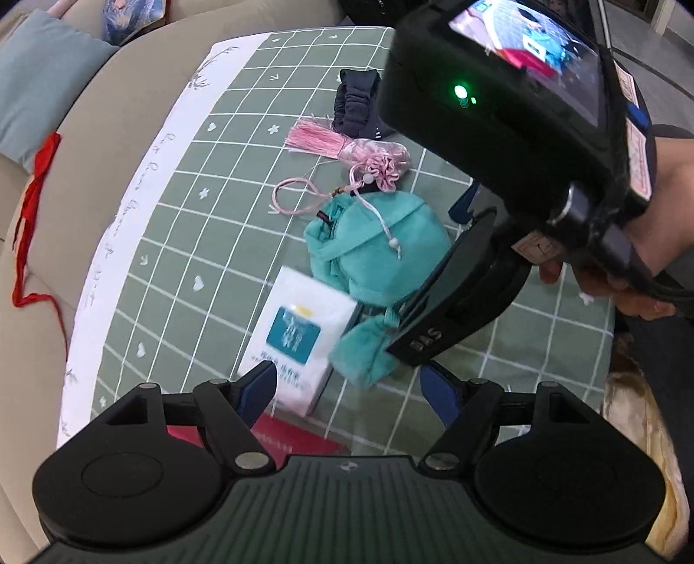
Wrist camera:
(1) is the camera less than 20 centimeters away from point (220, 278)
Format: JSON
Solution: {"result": false}
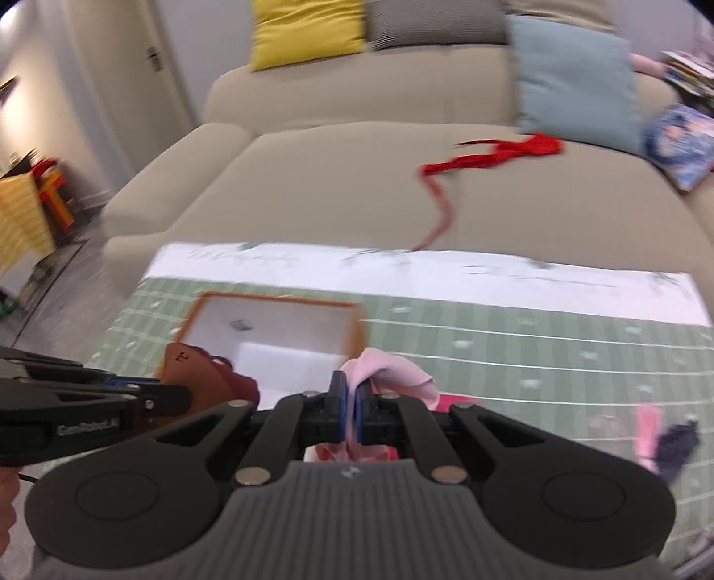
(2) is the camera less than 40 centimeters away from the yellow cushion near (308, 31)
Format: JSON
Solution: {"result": false}
